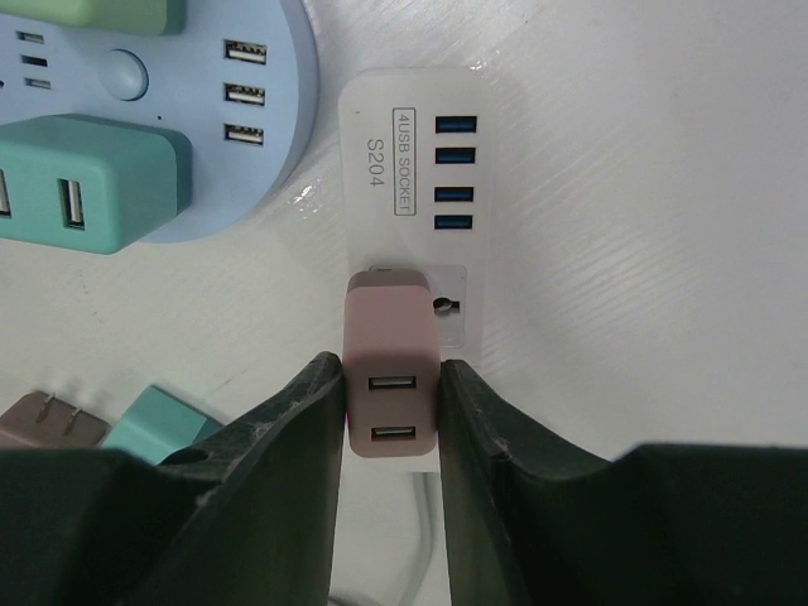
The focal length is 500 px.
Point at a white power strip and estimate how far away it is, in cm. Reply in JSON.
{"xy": [417, 126], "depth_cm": 15.0}
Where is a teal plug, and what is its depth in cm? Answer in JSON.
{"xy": [89, 183], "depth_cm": 11.6}
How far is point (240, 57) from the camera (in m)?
0.144
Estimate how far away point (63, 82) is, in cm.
14.8
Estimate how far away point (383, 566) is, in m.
0.287
